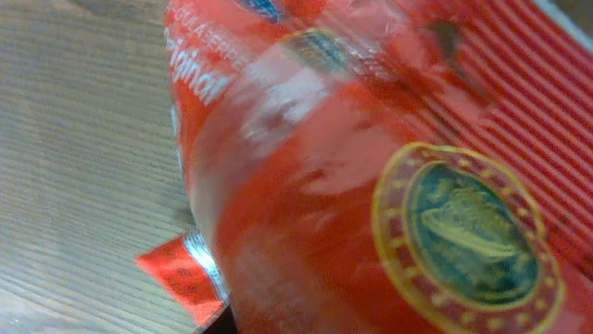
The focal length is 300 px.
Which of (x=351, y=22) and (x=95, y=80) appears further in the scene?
(x=95, y=80)

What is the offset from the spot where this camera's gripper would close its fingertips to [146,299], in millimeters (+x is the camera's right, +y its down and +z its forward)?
(-85, 41, 74)

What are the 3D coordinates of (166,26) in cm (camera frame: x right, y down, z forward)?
(-4.8, -5.1, 10.8)

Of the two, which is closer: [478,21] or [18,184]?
[478,21]

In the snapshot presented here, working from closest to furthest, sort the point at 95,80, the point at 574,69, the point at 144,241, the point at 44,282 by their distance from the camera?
the point at 574,69, the point at 95,80, the point at 144,241, the point at 44,282

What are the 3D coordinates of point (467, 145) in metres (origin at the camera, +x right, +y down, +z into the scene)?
(0.057, -0.008, 0.102)

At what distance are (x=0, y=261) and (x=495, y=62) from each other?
28.0 centimetres

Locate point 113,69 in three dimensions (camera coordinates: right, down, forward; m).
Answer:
(-0.075, -0.040, 0.120)

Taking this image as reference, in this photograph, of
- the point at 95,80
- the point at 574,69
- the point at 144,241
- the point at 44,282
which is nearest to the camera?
the point at 574,69

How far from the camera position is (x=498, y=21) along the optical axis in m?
0.09

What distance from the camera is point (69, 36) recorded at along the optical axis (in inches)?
4.68

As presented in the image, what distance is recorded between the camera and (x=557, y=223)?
0.337ft

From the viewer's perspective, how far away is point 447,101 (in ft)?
0.32

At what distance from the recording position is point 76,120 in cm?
13.4

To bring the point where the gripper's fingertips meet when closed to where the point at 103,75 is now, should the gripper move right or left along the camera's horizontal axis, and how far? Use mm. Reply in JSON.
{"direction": "left", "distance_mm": 79}

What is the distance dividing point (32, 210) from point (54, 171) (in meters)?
0.04

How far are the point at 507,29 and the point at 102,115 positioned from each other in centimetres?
15.4

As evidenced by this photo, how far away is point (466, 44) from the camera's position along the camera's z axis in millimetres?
92

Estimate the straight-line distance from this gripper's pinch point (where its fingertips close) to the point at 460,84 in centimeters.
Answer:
8.0

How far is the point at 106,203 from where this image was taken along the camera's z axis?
0.15m

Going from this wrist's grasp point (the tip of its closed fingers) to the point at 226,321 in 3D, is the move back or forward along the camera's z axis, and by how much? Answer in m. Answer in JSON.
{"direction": "back", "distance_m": 0.037}

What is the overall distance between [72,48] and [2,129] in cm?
6.5

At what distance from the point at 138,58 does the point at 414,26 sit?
101 mm

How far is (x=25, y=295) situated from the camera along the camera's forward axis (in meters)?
0.20

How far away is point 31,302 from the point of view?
197mm

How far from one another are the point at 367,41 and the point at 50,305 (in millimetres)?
245

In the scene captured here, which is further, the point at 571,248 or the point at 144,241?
the point at 144,241
